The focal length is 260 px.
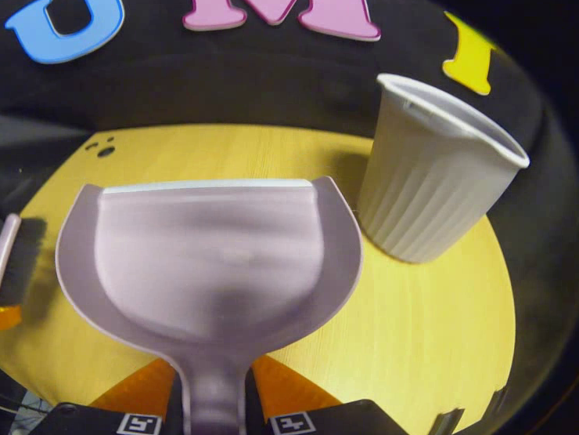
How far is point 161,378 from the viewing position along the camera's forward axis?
0.253 feet

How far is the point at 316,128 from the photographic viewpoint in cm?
56.1

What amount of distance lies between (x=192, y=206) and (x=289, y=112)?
1.430 ft

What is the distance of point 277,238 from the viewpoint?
0.167 meters

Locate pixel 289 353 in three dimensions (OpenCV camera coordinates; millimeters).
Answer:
(10, 166, 239)

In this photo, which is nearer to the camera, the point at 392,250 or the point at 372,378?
the point at 372,378

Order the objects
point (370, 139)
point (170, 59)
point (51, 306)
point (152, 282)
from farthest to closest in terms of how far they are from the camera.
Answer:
1. point (370, 139)
2. point (170, 59)
3. point (51, 306)
4. point (152, 282)

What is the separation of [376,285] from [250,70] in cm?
45.0

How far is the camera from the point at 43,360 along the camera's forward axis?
0.155 m

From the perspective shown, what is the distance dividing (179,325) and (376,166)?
0.937ft

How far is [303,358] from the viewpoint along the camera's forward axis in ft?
0.778

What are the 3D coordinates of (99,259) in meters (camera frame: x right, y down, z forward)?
(-0.124, 0.030, 0.130)

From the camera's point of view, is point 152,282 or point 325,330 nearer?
point 152,282

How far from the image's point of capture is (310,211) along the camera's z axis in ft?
0.589

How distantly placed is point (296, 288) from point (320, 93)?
0.450 metres

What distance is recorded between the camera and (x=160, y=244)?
0.147 metres

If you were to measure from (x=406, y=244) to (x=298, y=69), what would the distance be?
37.5 cm

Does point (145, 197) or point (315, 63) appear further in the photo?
point (315, 63)

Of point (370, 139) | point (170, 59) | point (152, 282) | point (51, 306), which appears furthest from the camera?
point (370, 139)

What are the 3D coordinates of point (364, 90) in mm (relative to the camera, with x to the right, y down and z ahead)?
(171, -285, 433)

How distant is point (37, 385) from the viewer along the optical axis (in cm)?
12.5

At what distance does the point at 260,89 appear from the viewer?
1.452 feet

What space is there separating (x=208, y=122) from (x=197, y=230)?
0.475 metres
